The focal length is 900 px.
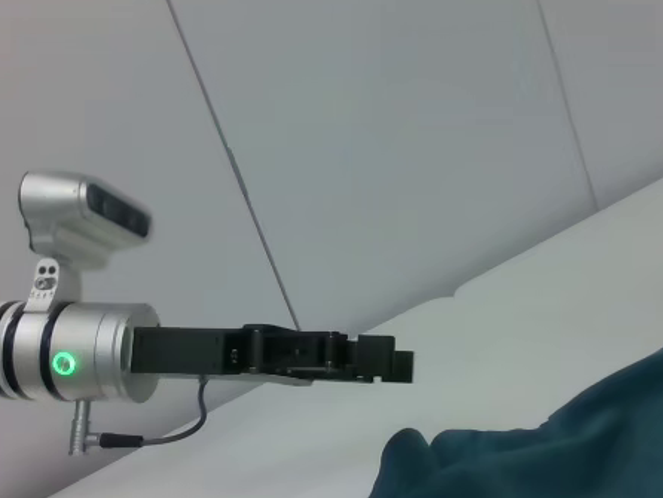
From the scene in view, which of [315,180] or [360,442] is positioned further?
[315,180]

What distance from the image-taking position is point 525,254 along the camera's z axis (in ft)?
3.167

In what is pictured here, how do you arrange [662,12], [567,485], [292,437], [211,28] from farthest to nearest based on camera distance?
[662,12] > [211,28] > [292,437] > [567,485]

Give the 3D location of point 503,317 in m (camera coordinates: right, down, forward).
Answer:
(0.156, 0.062, 0.820)

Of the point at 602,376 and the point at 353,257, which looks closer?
the point at 602,376

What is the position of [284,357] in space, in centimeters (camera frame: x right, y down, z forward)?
(-2.6, 6.1, 50.5)

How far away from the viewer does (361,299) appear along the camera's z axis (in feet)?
3.074

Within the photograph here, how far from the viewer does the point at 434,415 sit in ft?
2.248

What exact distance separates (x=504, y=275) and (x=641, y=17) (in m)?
0.342

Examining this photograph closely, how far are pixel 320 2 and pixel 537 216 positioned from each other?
0.338 m

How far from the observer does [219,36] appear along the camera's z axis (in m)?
0.854

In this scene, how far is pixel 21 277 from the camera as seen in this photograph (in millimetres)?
817

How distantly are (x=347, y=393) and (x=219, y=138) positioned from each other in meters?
0.273

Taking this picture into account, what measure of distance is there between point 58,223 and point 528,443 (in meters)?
0.318

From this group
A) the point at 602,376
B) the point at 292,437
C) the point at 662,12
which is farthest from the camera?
the point at 662,12

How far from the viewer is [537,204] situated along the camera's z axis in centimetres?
100.4

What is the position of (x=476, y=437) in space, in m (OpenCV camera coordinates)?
(0.096, 0.125, 0.593)

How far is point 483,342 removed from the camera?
0.784 meters

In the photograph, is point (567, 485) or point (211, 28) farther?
point (211, 28)

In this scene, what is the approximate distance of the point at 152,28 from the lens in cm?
83.2

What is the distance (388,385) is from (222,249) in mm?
223

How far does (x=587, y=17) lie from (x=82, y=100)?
1.791 ft

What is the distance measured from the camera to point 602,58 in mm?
1008
